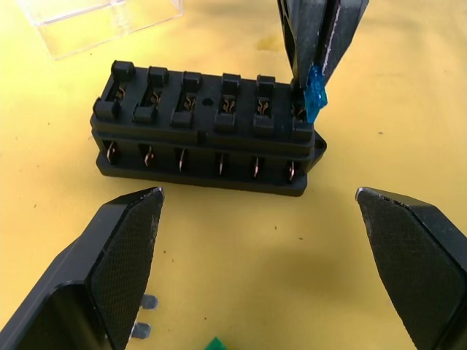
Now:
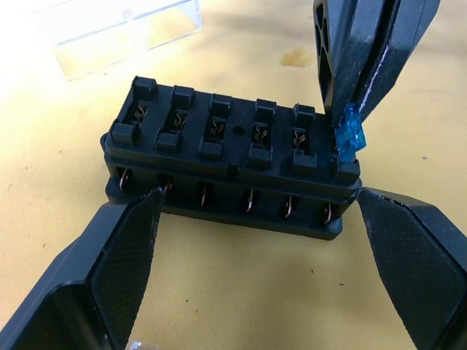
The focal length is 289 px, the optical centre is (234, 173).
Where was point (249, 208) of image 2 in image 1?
[221, 170]
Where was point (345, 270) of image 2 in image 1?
[309, 226]
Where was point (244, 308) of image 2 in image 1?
[219, 257]
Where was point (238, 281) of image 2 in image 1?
[214, 235]
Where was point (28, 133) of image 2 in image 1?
[17, 107]
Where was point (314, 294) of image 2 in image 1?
[281, 246]
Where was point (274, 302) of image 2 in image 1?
[246, 252]
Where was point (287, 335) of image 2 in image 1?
[256, 279]
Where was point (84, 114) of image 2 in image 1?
[70, 90]
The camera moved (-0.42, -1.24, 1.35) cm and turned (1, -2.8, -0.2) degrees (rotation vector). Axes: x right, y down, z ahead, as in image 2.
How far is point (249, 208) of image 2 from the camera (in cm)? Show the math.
In image 1: (221, 170)
Lens distortion: small
Corrected for the turn = (221, 170) rotated by (-1, 2.8, 0.2) degrees = (235, 175)
Parallax in y = 175 - 208 = -33 px
Pixels from centre = 175 - 173 = 2 px
Depth = (focal length · move down - pixels from centre · move ahead) / parallax = (289 · (-1.24) - 2 · 1.35) / (-33) = (-358.36 - 2.7) / (-33) = -361.06 / (-33) = 10.9 cm
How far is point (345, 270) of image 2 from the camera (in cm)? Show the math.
In image 1: (309, 226)
Lens distortion: small
Corrected for the turn = (309, 226) rotated by (-1, 2.8, 0.2) degrees = (324, 232)
Parallax in y = 232 - 270 = -38 px
Pixels from centre = 232 - 173 = 59 px
Depth = (focal length · move down - pixels from centre · move ahead) / parallax = (289 · (-1.24) - 59 · 1.35) / (-38) = (-358.36 - 79.65) / (-38) = -438.01 / (-38) = 11.5 cm
